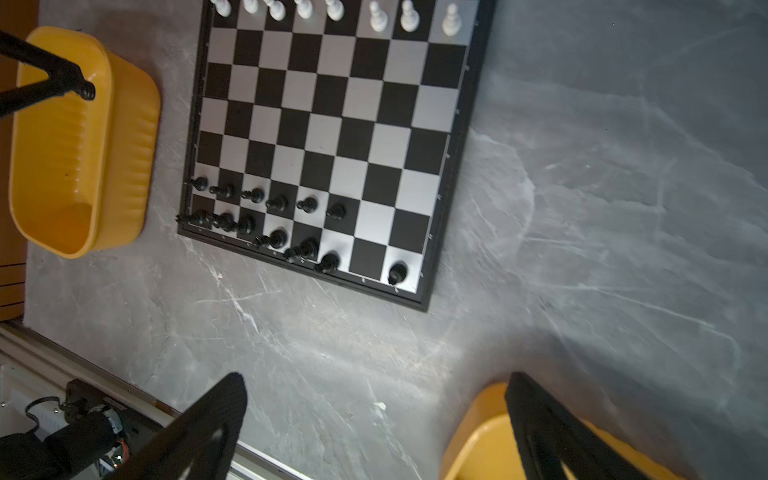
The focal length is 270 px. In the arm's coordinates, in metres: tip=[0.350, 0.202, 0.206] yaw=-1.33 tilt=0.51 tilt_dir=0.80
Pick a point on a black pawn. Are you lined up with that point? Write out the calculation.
Black pawn: pixel (398, 272)
Spot straight below the gripper: (423, 280)
Offset right in the image: about -0.020 m
Offset up in the image: about 0.009 m
Image right, in the arm's axes = (cos(yaw), sin(yaw)) = (cos(-1.33), sin(-1.33)) = (0.238, -0.971)
Image up, in the arm's axes = (-sin(yaw), cos(yaw)) = (0.971, 0.238)
Move = offset right * image right + offset up * image up = -0.020 * (0.238, -0.971) + 0.009 * (0.971, 0.238) = (0.004, 0.022) m
Target = tip + move = (0.350, 0.202) + (0.004, 0.022) = (0.354, 0.224) m
Length of the move = sqrt(0.004^2 + 0.022^2) = 0.022 m
Lined up (within 0.02 m)? 0.022 >= 0.02, so no
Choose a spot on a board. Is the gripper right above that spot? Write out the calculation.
Board: pixel (332, 109)
Spot straight below the gripper: (423, 280)
Offset right in the image: about -0.091 m
Offset up in the image: about 0.160 m
Image right, in the arm's axes = (cos(yaw), sin(yaw)) = (cos(-1.33), sin(-1.33)) = (0.238, -0.971)
Image up, in the arm's axes = (-sin(yaw), cos(yaw)) = (0.971, 0.238)
Move = offset right * image right + offset up * image up = -0.091 * (0.238, -0.971) + 0.160 * (0.971, 0.238) = (0.134, 0.126) m
Target = tip + move = (0.350, 0.202) + (0.134, 0.126) = (0.484, 0.328) m
Length of the move = sqrt(0.134^2 + 0.126^2) = 0.184 m
Lined up (within 0.02 m)? 0.184 >= 0.02, so no
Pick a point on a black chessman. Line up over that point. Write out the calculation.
Black chessman: pixel (329, 264)
Spot straight below the gripper: (423, 280)
Offset right in the image: about -0.091 m
Offset up in the image: about 0.013 m
Image right, in the arm's axes = (cos(yaw), sin(yaw)) = (cos(-1.33), sin(-1.33)) = (0.238, -0.971)
Image up, in the arm's axes = (-sin(yaw), cos(yaw)) = (0.971, 0.238)
Move = offset right * image right + offset up * image up = -0.091 * (0.238, -0.971) + 0.013 * (0.971, 0.238) = (-0.009, 0.091) m
Target = tip + move = (0.350, 0.202) + (-0.009, 0.091) = (0.341, 0.293) m
Length of the move = sqrt((-0.009)^2 + 0.091^2) = 0.091 m
Lined up before the move (within 0.02 m)? 0.091 >= 0.02, so no
